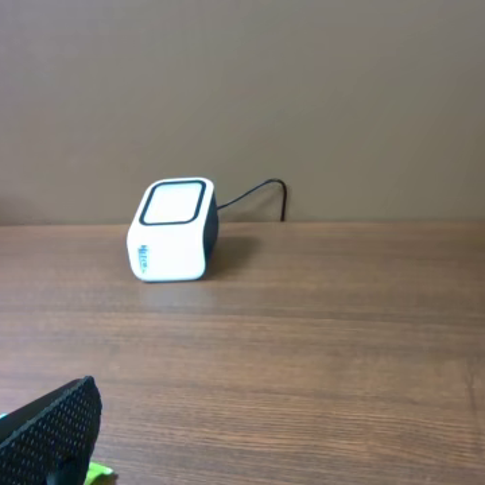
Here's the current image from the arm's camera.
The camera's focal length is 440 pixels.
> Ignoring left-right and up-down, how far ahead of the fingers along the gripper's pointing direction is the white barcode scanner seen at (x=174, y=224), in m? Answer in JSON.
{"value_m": 0.386}
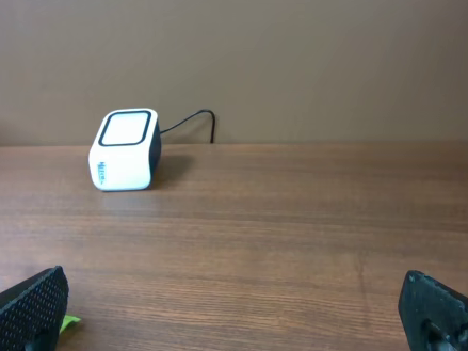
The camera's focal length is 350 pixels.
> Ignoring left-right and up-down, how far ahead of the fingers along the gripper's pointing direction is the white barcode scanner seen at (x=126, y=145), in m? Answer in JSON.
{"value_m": 0.385}
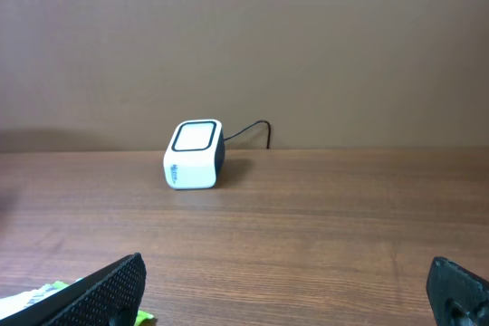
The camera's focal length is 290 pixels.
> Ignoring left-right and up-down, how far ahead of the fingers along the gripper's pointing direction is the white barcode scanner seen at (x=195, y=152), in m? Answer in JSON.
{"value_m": 0.381}
